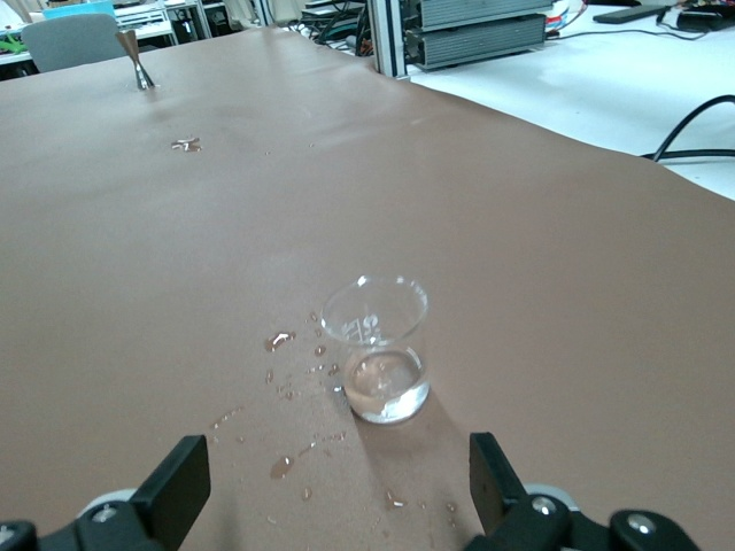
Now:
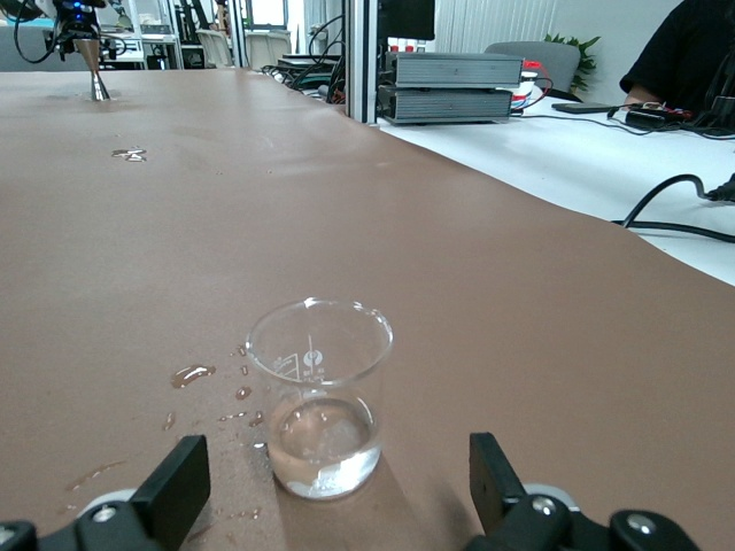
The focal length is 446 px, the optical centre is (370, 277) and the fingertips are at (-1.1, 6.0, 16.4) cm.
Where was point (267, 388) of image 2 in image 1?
[338, 346]
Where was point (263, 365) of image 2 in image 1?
[334, 333]
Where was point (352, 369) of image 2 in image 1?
[401, 328]
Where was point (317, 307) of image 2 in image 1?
[369, 284]
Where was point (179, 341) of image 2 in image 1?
[264, 314]
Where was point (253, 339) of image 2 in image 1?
[324, 315]
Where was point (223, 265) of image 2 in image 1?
[287, 244]
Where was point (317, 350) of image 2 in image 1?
[373, 315]
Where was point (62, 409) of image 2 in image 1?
[190, 373]
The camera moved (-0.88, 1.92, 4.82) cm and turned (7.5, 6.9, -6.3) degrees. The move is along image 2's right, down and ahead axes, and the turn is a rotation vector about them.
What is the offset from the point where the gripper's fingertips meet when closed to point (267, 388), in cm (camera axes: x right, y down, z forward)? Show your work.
In image 1: (338, 346)
Lens distortion: small, but the point shifts too little to triangulate reliably
Depth ≈ 21.6 cm
Right of the camera = (x − centre x) × depth / focal length = (267 − 370) × 21.6 / 446 = -5.0 cm
Down from the camera = (y − centre y) × depth / focal length = (388 − 277) × 21.6 / 446 = 5.4 cm
Offset = (right, down, depth) − fingertips = (-5.0, 5.4, 21.6) − (-1.1, 6.0, 16.4) = (-3.9, -0.6, 5.2) cm
Would closing now pinch that exact spot? no
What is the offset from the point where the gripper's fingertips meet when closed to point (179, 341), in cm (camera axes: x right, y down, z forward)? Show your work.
In image 1: (264, 314)
Lens distortion: small, but the point shifts too little to triangulate reliably
Depth ≈ 24.8 cm
Right of the camera = (x − centre x) × depth / focal length = (179 − 370) × 24.8 / 446 = -10.6 cm
Down from the camera = (y − centre y) × depth / focal length = (341 − 277) × 24.8 / 446 = 3.6 cm
Offset = (right, down, depth) − fingertips = (-10.6, 3.6, 24.8) − (-1.1, 6.0, 16.4) = (-9.5, -2.4, 8.4) cm
Would closing now pinch that exact spot? no
